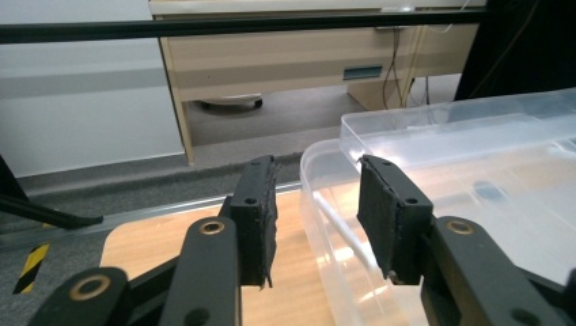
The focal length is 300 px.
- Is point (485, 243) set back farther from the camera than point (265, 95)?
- no
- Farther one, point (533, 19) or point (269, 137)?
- point (269, 137)
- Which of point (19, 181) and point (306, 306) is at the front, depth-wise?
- point (306, 306)
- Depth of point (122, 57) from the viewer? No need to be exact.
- roughly 42 in
